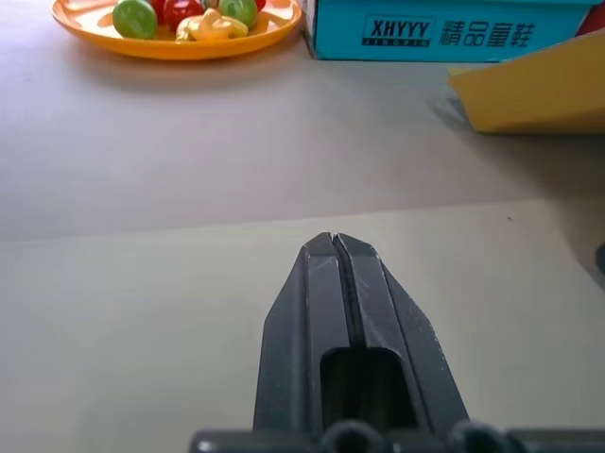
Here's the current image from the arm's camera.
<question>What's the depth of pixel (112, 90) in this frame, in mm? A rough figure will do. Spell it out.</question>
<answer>two hundred fifty-four millimetres</answer>
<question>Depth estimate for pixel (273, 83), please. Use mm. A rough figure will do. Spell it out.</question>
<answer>two hundred seventy-eight millimetres</answer>
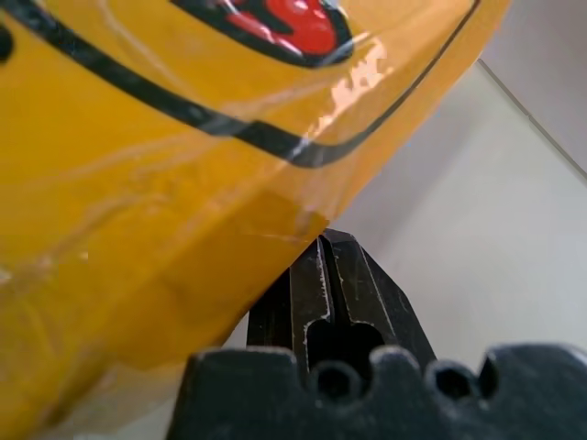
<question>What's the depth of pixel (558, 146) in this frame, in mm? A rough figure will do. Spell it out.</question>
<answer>one hundred forty-eight millimetres</answer>
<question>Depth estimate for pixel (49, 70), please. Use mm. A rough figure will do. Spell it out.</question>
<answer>sixty-one millimetres</answer>
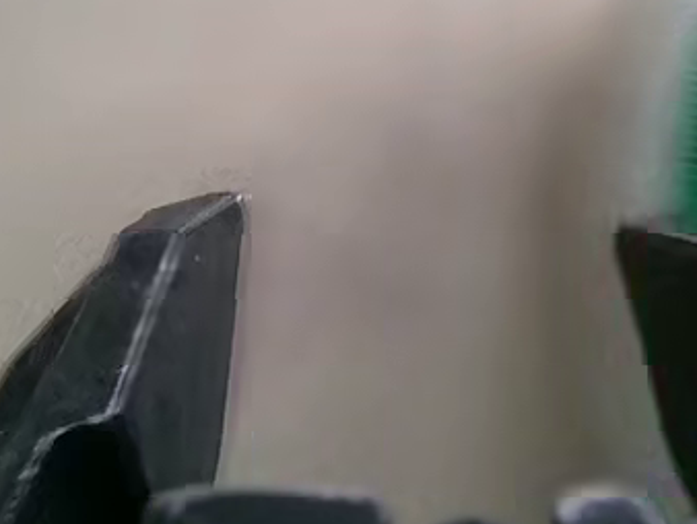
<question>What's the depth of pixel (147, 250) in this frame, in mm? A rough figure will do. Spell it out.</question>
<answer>eighty-one millimetres</answer>
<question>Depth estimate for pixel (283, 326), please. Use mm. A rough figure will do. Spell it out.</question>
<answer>one hundred five millimetres</answer>
